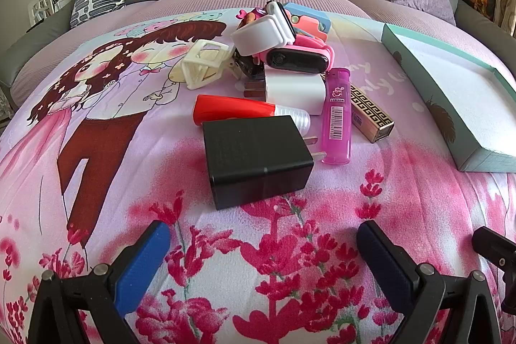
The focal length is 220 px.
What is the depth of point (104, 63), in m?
0.230
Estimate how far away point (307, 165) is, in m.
0.105
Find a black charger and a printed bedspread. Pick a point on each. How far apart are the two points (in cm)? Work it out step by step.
Black charger: pixel (257, 157), depth: about 10.3 cm
Printed bedspread: pixel (263, 235), depth: about 10.3 cm
Offset across the image: about 3.8 cm
Depth offset = 10.3 - 10.3 = 0.0 cm
Distance = sqrt(offset across the image^2 + depth offset^2) = sqrt(3.8^2 + 0.0^2) = 3.8 cm
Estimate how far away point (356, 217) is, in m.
0.109
